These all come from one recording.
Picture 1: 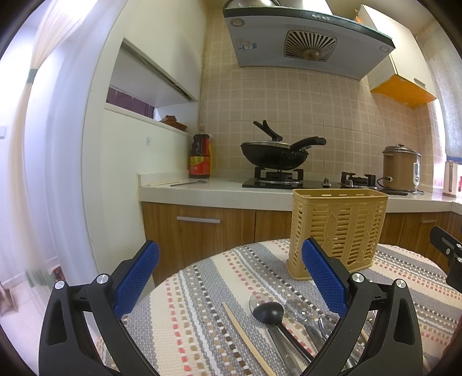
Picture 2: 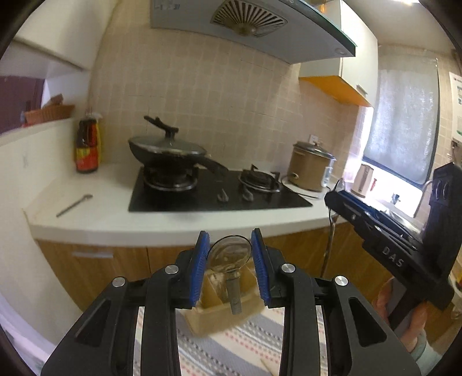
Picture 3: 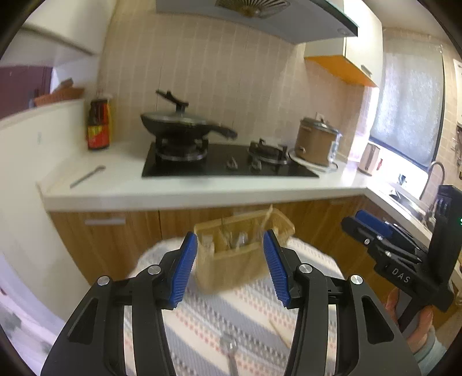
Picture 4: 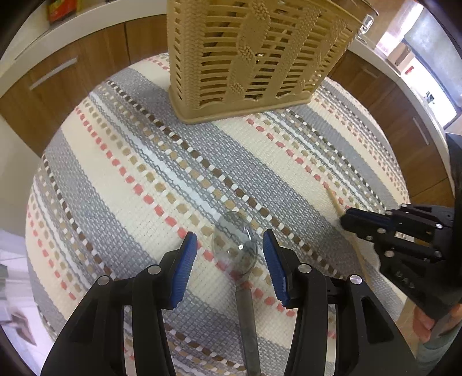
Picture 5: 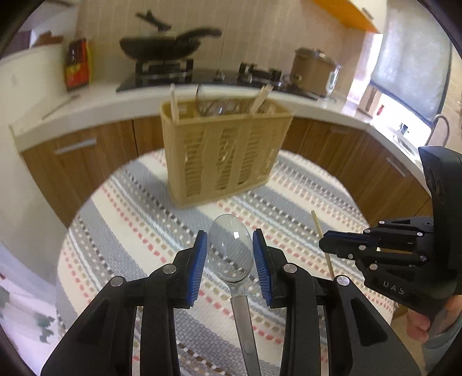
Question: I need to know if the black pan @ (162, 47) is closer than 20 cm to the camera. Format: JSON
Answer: {"result": false}

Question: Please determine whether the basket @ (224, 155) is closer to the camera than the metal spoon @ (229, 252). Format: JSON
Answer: {"result": false}

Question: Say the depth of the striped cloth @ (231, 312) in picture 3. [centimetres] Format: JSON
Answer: {"result_cm": 29.7}

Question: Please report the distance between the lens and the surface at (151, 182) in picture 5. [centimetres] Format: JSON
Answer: {"result_cm": 29.5}

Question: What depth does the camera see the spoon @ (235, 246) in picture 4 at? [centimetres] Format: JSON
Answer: {"result_cm": 13.4}

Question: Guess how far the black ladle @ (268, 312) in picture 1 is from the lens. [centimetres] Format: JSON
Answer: {"result_cm": 17.5}

